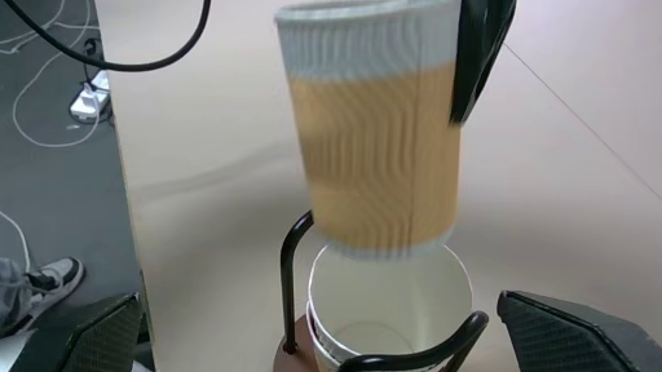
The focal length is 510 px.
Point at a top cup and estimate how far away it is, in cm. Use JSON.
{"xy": [369, 58], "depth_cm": 15.0}
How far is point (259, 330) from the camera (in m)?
0.335
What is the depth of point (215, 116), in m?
0.461
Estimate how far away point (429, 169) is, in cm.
17.4
